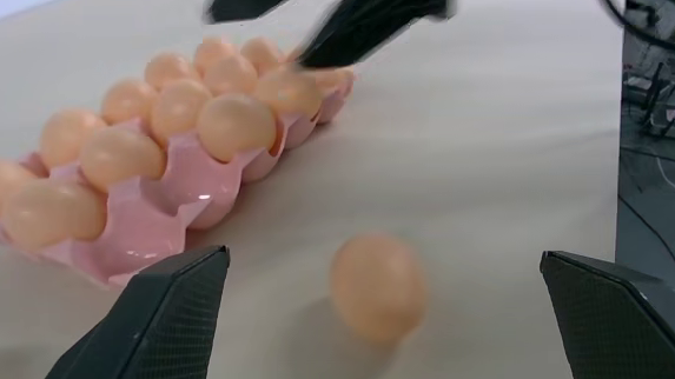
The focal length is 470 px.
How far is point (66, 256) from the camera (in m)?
0.19
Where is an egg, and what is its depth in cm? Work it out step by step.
Position in the image: (378, 281)
Endpoints: (378, 234), (378, 343)
Span in pixels = 343 − 234 = 109 px
Real span ≈ 4.2 cm
Depth = focal length × real span / span in pixels = 470 × 4.2 / 109 = 18.1 cm
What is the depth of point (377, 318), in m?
0.17
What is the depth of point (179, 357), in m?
0.07
